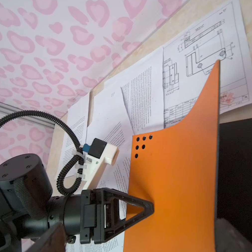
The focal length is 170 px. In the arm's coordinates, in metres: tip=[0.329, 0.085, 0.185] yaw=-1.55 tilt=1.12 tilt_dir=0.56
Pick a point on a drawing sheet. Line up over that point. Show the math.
Drawing sheet: pixel (205, 47)
Going straight down, the gripper lands at: (239, 222)
Gap right in the image ≈ 0.007 m, after correcting for the viewing angle (in raw pixels, the point is left of the landing spot)
Gap up in the image ≈ 0.267 m
Image right, in the arm's axes = (cos(yaw), sin(yaw)) = (cos(-1.55), sin(-1.55)) = (0.021, -1.000)
Image up, in the arm's axes = (-sin(yaw), cos(yaw)) = (1.000, 0.021)
Move = gap right · image right + gap up · image up = 0.007 · (0.021, -1.000) + 0.267 · (1.000, 0.021) = (0.267, -0.001) m
Goal = tip + move = (0.329, 0.085) + (0.267, -0.001) = (0.596, 0.084) m
Distance to move = √(0.267² + (-0.001)²) = 0.267 m
Lined up before moving (within 0.02 m)? 0.267 ≥ 0.02, so no
